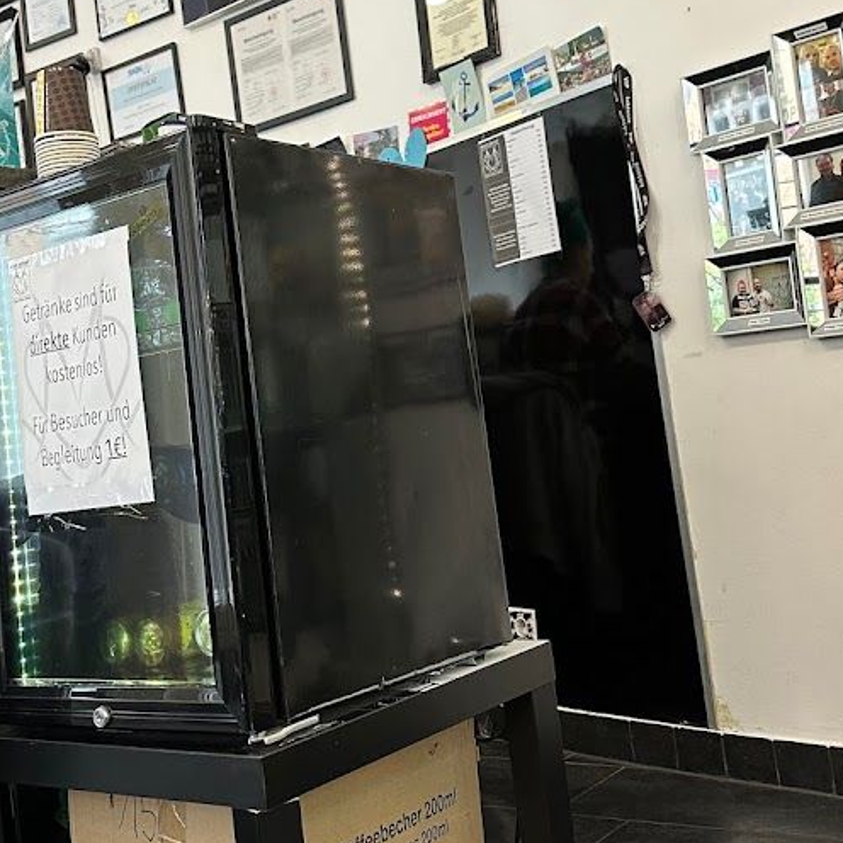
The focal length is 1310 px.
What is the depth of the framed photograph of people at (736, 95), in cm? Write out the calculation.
Edge pixels: (684, 115), (776, 91)
Physical span ~ 18.9 cm
Span in the image = sqrt((776 - 684)**2 + (115 - 91)**2) = 95 px
Depth = focal length * physical span / span in the image = 1310 * 18.9 / 95 = 260.6 cm
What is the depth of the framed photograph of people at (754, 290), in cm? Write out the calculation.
Edge pixels: (706, 298), (800, 285)
Physical span ~ 18.9 cm
Span in the image = sqrt((800 - 706)**2 + (298 - 285)**2) = 95 px
Depth = focal length * physical span / span in the image = 1310 * 18.9 / 95 = 260.6 cm
